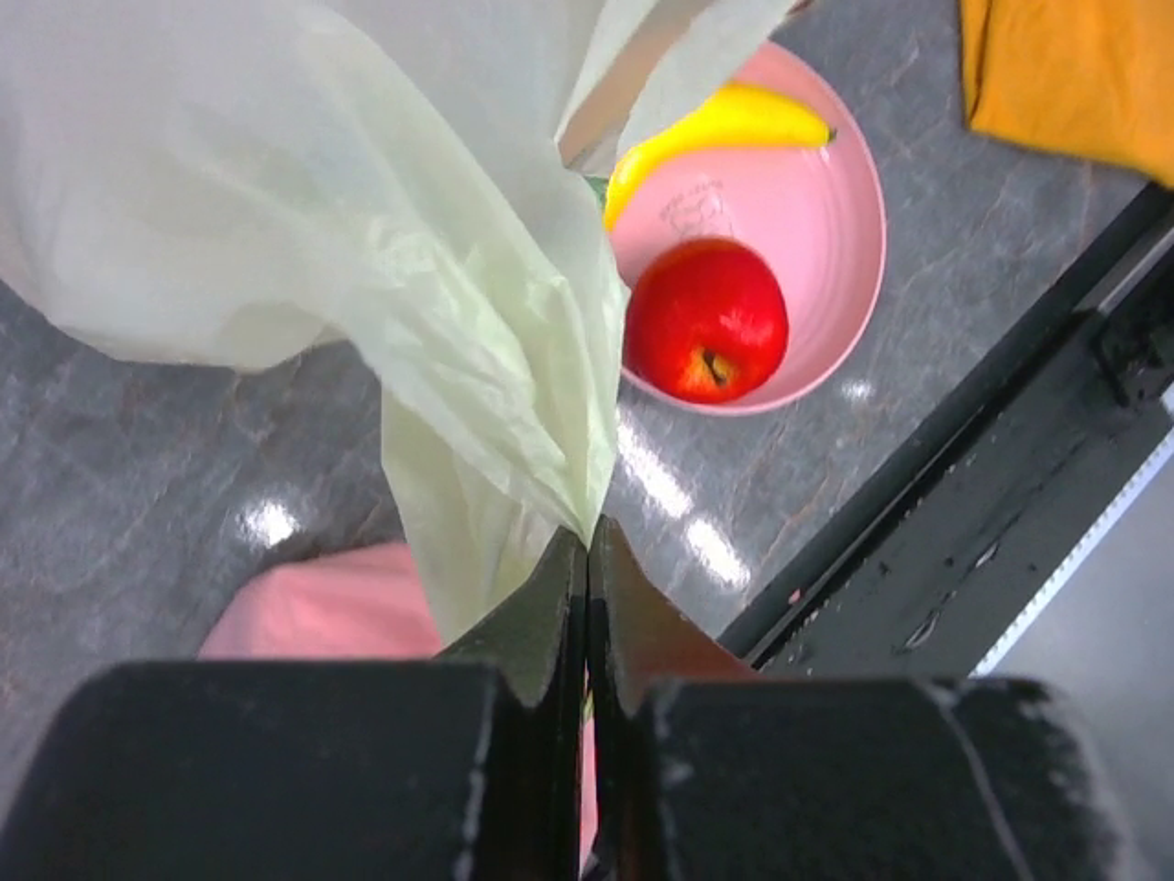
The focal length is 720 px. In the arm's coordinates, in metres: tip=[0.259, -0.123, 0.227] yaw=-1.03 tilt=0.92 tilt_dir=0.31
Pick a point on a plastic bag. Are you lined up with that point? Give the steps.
Plastic bag: pixel (413, 239)
Spot straight below the gripper: (466, 485)
Gap right in the image ≈ -0.035 m
Gap up in the image ≈ 0.057 m
Image right, in the arm's axes = (cos(yaw), sin(yaw)) = (cos(-1.03), sin(-1.03)) = (0.515, -0.857)
Image up, in the arm's axes = (-sin(yaw), cos(yaw)) = (0.857, 0.515)
Move = gap right * image right + gap up * image up = -0.035 * (0.515, -0.857) + 0.057 * (0.857, 0.515) = (0.031, 0.059) m
Goal = tip + move = (0.259, -0.123) + (0.031, 0.059) = (0.290, -0.064) m
Distance to move = sqrt(0.031^2 + 0.059^2) = 0.067 m
Lined up (within 0.02 m)? 0.067 >= 0.02, so no
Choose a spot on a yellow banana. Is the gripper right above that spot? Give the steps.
Yellow banana: pixel (743, 114)
Spot straight below the gripper: (466, 485)
Gap right in the image ≈ 0.137 m
Gap up in the image ≈ 0.189 m
Image right, in the arm's axes = (cos(yaw), sin(yaw)) = (cos(-1.03), sin(-1.03)) = (0.515, -0.857)
Image up, in the arm's axes = (-sin(yaw), cos(yaw)) = (0.857, 0.515)
Move = gap right * image right + gap up * image up = 0.137 * (0.515, -0.857) + 0.189 * (0.857, 0.515) = (0.233, -0.020) m
Goal = tip + move = (0.259, -0.123) + (0.233, -0.020) = (0.492, -0.143) m
Distance to move = sqrt(0.233^2 + (-0.020)^2) = 0.234 m
Lined up (within 0.02 m)? 0.234 >= 0.02, so no
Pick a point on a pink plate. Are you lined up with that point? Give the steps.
Pink plate: pixel (804, 206)
Spot straight below the gripper: (466, 485)
Gap right in the image ≈ 0.191 m
Gap up in the image ≈ 0.156 m
Image right, in the arm's axes = (cos(yaw), sin(yaw)) = (cos(-1.03), sin(-1.03)) = (0.515, -0.857)
Image up, in the arm's axes = (-sin(yaw), cos(yaw)) = (0.857, 0.515)
Move = gap right * image right + gap up * image up = 0.191 * (0.515, -0.857) + 0.156 * (0.857, 0.515) = (0.232, -0.083) m
Goal = tip + move = (0.259, -0.123) + (0.232, -0.083) = (0.491, -0.206) m
Distance to move = sqrt(0.232^2 + (-0.083)^2) = 0.246 m
Lined up (within 0.02 m)? 0.246 >= 0.02, so no
